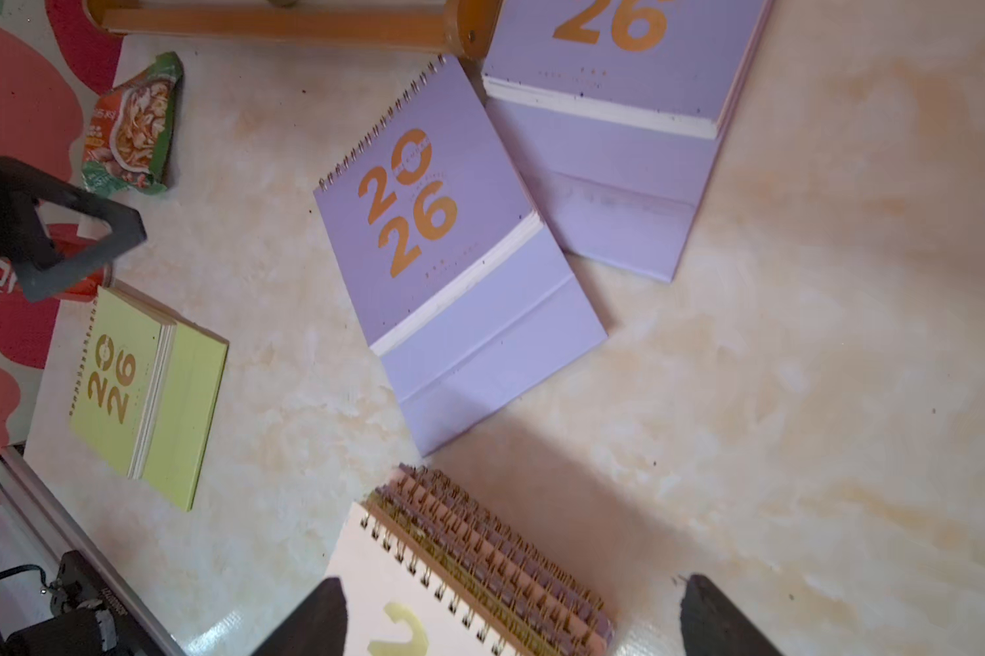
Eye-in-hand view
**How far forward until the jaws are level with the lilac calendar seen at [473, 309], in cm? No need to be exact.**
Approx. 21 cm.

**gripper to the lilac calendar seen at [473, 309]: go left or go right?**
Looks like left.

